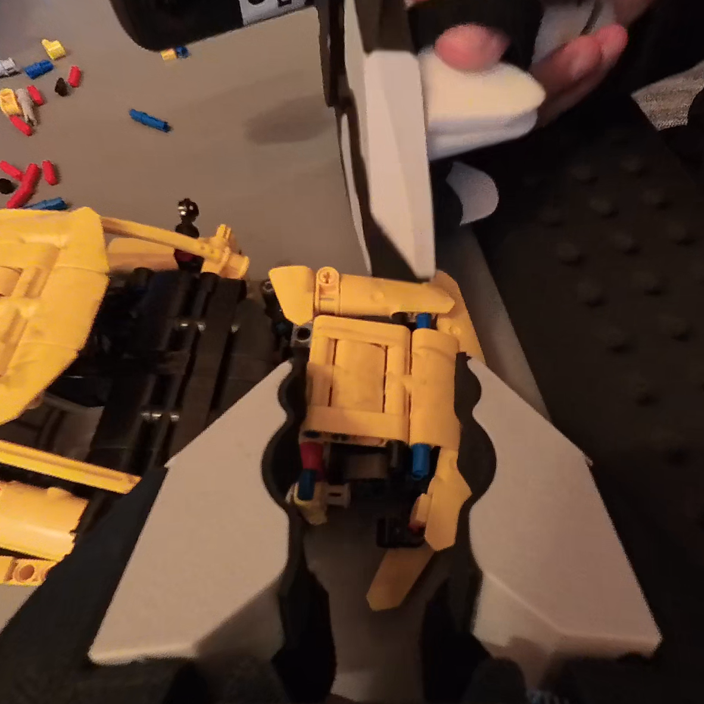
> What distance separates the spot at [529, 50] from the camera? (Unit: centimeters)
16.7 cm.
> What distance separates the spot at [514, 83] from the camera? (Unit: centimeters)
16.3 cm.
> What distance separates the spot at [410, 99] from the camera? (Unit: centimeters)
14.8 cm.
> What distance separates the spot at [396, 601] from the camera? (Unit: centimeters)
13.4 cm.
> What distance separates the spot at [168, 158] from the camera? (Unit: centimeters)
27.4 cm.
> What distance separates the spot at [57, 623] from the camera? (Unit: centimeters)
6.4 cm.
